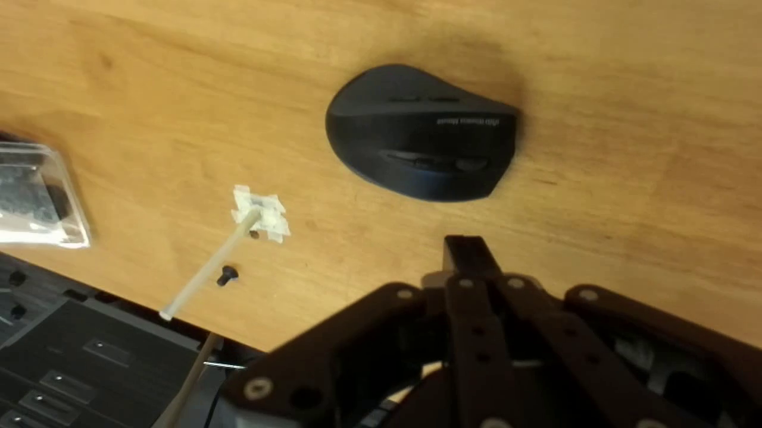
- farther from lens, the mouse or the dark screw seen at (228, 271): The dark screw.
- the mouse len: 9.9 centimeters.
- estimated width of the mouse: 6.1 centimeters.
